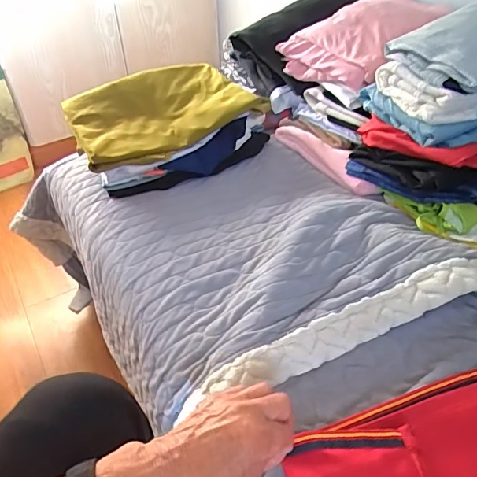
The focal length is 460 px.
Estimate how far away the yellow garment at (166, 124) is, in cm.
79.9
